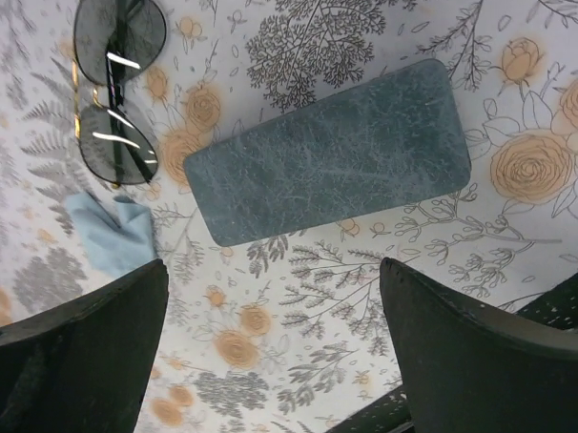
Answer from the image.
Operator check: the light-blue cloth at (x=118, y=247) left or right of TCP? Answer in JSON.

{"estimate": "left"}

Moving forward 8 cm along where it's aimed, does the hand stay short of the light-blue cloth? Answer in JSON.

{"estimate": true}

